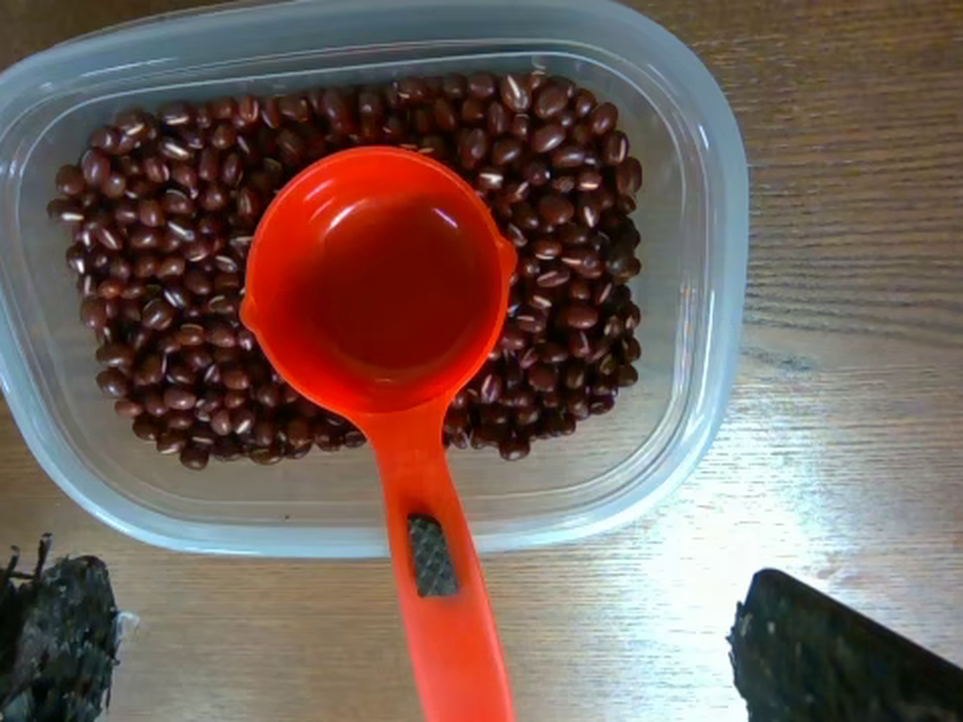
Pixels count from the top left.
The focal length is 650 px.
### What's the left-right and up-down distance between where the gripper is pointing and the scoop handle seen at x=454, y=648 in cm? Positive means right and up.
0.5, -4.8

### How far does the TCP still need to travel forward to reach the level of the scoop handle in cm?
3.4

